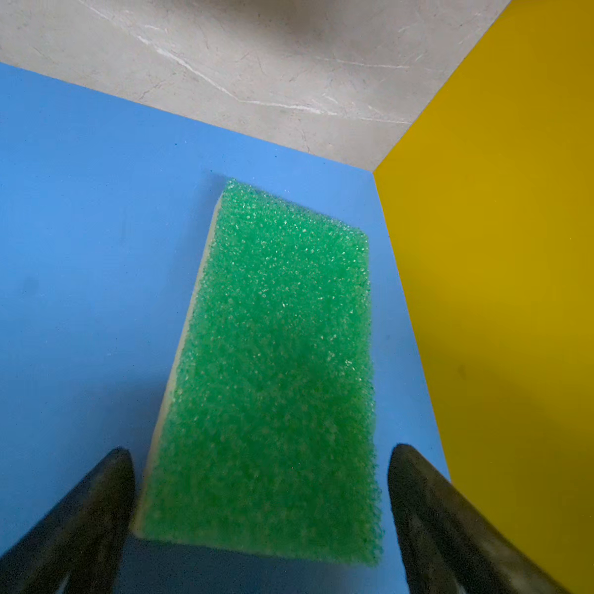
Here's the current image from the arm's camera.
[request] Moving the scourer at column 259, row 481 toward the blue board at column 5, row 372: is that a move to the left or to the right in this view?
[reply] Left.
[request] Relative to the photo, should the scourer be pushed down or up so it arrives at the blue board at column 5, row 372?
[reply] Up.
